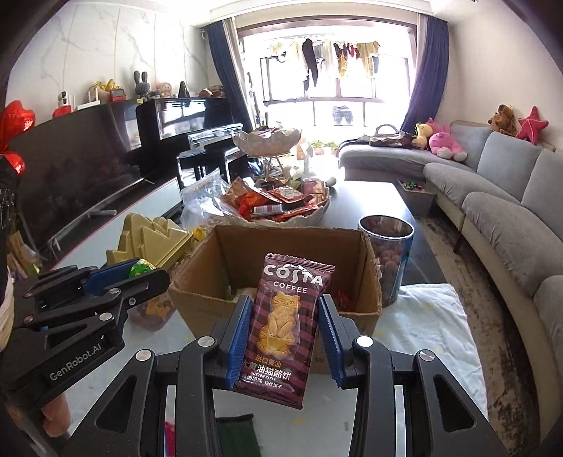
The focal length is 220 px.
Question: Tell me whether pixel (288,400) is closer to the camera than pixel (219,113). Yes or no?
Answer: Yes

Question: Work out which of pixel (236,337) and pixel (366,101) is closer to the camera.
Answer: Pixel (236,337)

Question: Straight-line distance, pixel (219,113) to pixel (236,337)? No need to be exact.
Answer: 2806 mm

